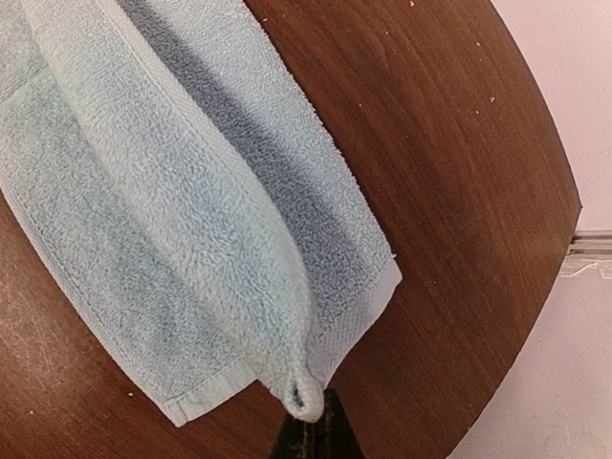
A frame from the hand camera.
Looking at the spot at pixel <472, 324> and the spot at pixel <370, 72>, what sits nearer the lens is the spot at pixel <370, 72>.
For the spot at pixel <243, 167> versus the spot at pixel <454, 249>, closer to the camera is the spot at pixel <243, 167>.
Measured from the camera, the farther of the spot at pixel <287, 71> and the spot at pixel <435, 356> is the spot at pixel <435, 356>.
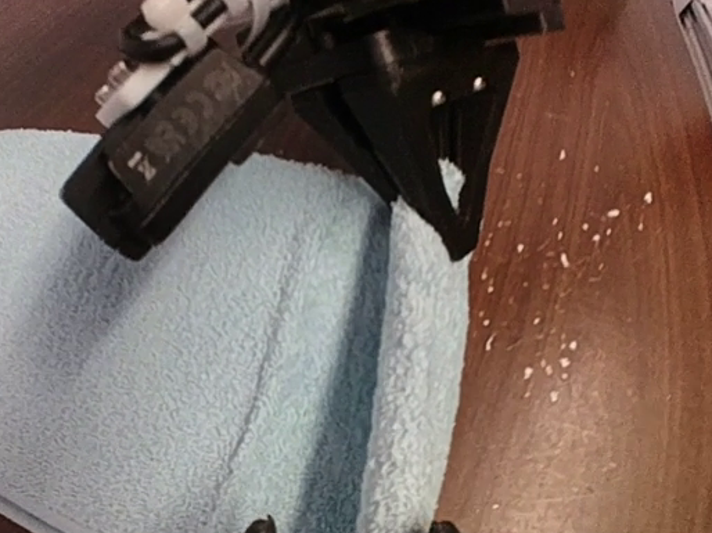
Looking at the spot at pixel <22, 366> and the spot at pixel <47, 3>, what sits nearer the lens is the spot at pixel <22, 366>.
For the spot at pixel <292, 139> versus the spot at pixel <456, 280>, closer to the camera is the spot at pixel <456, 280>.
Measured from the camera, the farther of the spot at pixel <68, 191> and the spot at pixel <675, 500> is the spot at pixel <675, 500>.
